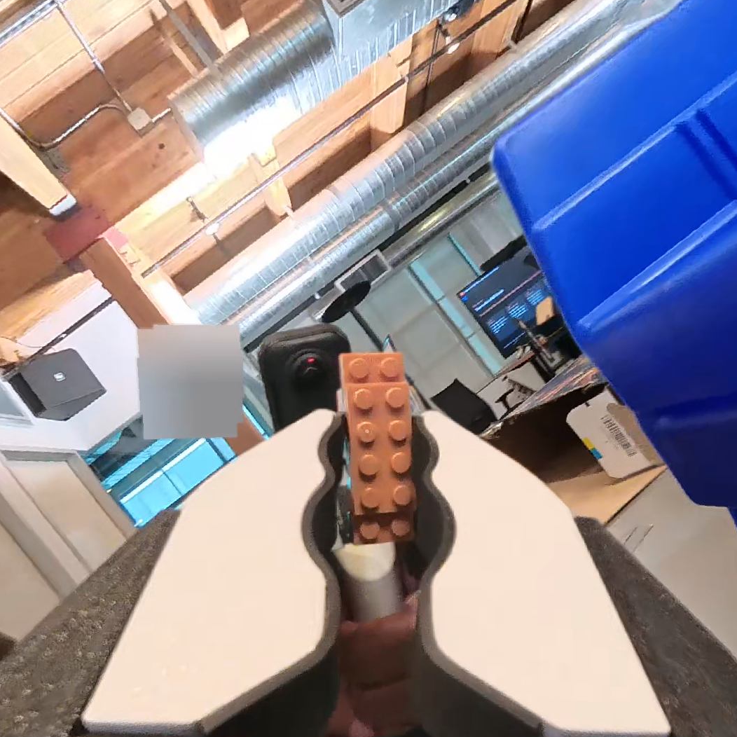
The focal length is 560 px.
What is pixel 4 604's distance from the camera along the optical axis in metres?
2.610

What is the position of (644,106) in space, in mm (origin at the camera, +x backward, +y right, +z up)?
(-154, 70, 63)

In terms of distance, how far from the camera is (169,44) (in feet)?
11.052

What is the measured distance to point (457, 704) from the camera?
6.4 centimetres

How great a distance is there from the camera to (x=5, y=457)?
358.6cm

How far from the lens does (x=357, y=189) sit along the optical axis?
524.9 cm

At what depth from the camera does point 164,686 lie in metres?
0.062

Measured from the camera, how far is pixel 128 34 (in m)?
3.269

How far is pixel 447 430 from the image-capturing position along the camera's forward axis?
11.8 cm

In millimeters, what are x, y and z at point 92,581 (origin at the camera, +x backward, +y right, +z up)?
(-77, -39, -31)

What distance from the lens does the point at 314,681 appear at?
6.5 cm

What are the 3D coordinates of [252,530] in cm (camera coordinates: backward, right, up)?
(-8.8, -1.9, -2.7)
